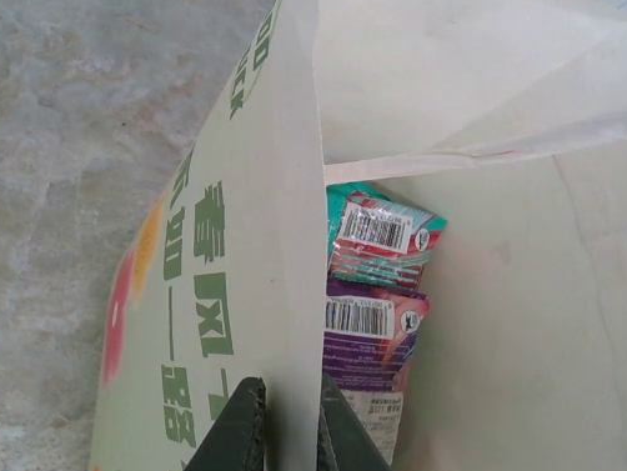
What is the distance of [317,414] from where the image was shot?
77 millimetres

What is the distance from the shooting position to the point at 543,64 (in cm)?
18.0

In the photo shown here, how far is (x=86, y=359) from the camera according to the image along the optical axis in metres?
0.285

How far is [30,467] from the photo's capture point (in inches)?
10.06

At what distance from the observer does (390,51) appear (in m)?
0.175

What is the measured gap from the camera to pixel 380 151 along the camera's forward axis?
241 mm

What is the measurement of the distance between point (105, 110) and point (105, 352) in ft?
0.568

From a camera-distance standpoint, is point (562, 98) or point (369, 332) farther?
point (369, 332)

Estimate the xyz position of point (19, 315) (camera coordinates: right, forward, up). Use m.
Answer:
(-0.172, 0.274, -0.047)

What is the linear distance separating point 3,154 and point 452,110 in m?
0.268

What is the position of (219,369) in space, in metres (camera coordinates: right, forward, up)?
(-0.022, 0.112, -0.031)

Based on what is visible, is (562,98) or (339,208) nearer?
(562,98)

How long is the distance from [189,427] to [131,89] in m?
0.296

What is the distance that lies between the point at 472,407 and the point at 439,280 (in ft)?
0.206

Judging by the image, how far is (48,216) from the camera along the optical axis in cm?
29.7

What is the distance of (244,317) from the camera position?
10.2 cm

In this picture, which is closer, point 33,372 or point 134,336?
point 134,336

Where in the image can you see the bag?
[259, 242]
